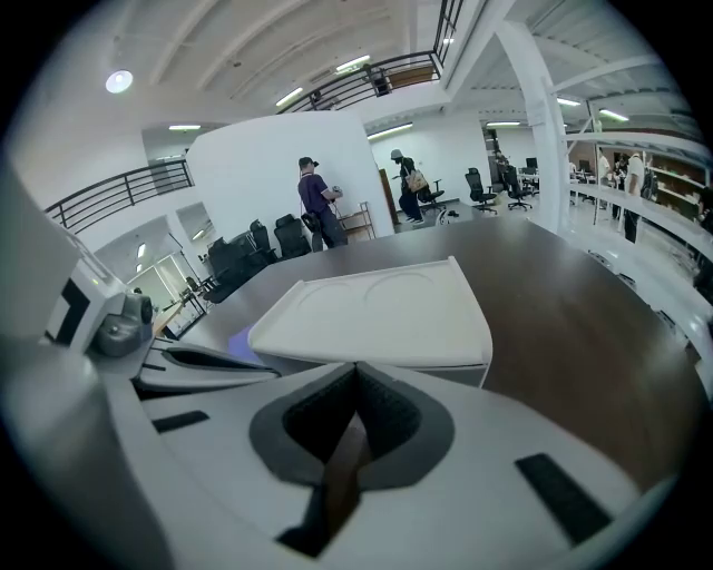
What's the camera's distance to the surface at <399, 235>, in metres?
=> 0.604m
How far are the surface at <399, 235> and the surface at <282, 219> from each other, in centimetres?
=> 271.4cm
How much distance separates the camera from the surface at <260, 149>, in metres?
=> 2.158m
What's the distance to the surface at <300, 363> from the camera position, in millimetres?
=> 150mm
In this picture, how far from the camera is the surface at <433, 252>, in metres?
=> 0.401m
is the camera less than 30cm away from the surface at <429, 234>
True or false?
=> False
